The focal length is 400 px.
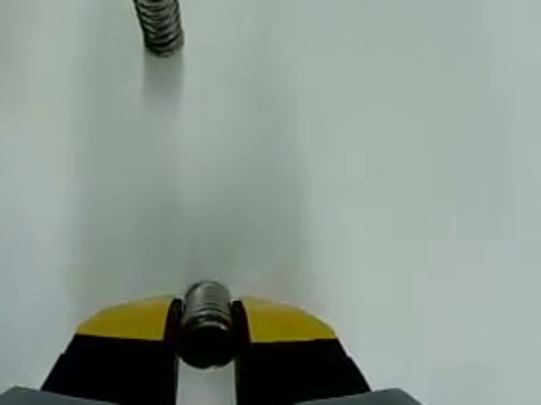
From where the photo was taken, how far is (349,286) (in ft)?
0.515

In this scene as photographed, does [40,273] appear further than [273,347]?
Yes

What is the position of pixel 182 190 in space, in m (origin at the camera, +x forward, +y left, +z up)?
(0.148, 0.033, 0.004)

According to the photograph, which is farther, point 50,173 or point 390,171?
point 390,171

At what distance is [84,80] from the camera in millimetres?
144

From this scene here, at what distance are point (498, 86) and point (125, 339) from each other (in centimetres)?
20.0

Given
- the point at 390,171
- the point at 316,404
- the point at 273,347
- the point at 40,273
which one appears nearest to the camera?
the point at 316,404

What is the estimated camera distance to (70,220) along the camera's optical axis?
0.139 m

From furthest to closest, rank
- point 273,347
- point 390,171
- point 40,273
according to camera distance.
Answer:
point 390,171 > point 40,273 > point 273,347

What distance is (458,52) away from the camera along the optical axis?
0.579 ft

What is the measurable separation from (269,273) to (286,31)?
100 mm

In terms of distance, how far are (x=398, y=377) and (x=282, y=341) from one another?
9.6cm

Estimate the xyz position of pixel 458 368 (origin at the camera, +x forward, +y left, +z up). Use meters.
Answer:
(0.164, -0.091, -0.081)

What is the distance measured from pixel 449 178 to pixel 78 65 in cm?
16.8

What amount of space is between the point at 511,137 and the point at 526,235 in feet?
0.165

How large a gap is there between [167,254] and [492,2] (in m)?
0.217

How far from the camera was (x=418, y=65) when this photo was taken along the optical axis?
0.171 m

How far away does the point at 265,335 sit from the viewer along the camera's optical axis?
0.313 ft

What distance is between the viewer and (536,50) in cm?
18.9

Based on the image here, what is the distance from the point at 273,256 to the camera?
0.500ft

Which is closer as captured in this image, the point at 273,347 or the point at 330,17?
the point at 273,347

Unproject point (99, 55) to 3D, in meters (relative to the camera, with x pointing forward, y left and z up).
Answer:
(0.145, 0.070, 0.059)

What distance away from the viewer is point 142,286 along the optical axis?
143 millimetres
